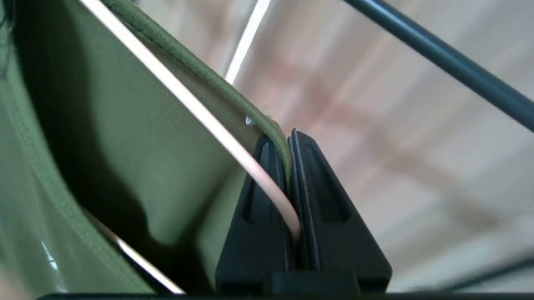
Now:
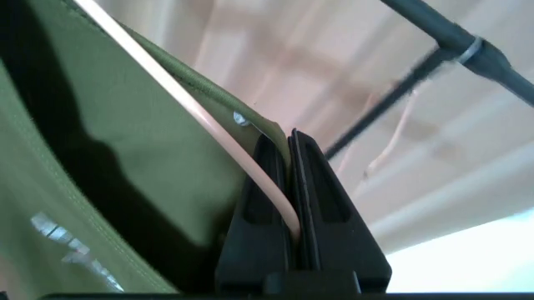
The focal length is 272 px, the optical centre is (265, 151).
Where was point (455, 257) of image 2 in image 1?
out of view
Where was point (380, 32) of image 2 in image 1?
[517, 160]
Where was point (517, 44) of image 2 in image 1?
out of view
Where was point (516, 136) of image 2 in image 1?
out of view
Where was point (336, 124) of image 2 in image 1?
[442, 240]
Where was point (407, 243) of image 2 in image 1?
out of view
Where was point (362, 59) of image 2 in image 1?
[489, 181]
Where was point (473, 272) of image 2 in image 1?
out of view
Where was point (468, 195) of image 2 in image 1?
out of view
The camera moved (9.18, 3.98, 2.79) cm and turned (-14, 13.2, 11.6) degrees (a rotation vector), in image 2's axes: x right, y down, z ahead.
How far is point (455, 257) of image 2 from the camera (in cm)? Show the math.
Same point in image 1: out of view, so can't triangulate
Estimated depth ≈ 95.7 cm
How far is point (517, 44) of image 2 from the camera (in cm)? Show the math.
Same point in image 1: out of view, so can't triangulate
Estimated depth ≈ 49.2 cm
